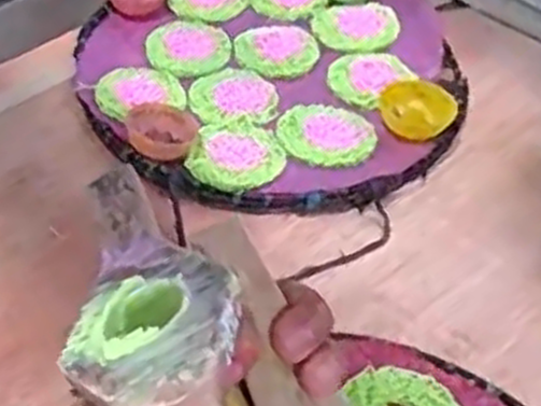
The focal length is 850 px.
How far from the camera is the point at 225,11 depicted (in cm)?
88.7

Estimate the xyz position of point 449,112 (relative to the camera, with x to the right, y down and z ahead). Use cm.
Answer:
(14.6, -7.7, 75.8)

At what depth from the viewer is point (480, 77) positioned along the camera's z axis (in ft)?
2.761

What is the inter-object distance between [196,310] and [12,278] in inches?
14.38

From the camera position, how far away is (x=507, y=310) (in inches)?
25.59

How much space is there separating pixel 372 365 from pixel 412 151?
0.227 metres

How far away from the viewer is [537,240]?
27.55 inches

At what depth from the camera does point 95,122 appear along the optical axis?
72.2 cm

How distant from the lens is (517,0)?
3.286 ft

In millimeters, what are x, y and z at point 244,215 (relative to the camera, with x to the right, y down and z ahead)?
(-22, 10, 684)

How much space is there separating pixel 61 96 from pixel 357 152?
0.268 m

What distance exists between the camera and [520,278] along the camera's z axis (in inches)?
26.53

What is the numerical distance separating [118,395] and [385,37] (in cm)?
64.0

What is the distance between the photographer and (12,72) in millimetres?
789

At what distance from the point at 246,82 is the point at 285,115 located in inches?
2.22

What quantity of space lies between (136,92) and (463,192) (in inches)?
11.41

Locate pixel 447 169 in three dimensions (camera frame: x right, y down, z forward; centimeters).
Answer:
(14.2, -2.9, 74.5)

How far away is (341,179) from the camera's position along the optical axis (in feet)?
2.336
